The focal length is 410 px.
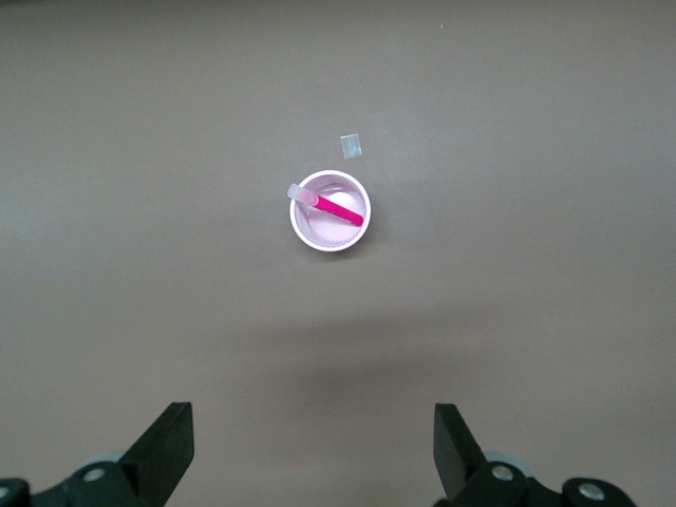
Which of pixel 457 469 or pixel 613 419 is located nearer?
pixel 457 469

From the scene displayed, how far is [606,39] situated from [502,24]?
0.427 ft

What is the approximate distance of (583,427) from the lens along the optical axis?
0.548 m

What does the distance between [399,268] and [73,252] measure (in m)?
0.449

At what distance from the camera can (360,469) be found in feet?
1.866

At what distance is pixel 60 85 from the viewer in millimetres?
544

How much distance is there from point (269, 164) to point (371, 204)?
144 millimetres

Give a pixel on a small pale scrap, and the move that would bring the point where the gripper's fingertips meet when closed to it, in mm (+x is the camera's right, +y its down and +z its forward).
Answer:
[351, 146], offset (23, -208, 368)

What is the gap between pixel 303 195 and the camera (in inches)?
17.30

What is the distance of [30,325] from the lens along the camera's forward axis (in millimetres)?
574

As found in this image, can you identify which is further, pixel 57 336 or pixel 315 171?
pixel 57 336

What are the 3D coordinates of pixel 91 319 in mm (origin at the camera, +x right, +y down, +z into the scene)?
(-350, 86, 569)

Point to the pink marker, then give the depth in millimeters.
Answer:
[326, 206], 470 millimeters

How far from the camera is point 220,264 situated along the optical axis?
0.554m

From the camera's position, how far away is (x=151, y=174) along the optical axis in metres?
0.548

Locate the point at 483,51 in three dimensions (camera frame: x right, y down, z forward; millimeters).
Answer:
(179, -262, 514)

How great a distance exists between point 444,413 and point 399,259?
0.407 m

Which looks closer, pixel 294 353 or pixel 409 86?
pixel 409 86

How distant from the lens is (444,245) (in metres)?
0.537
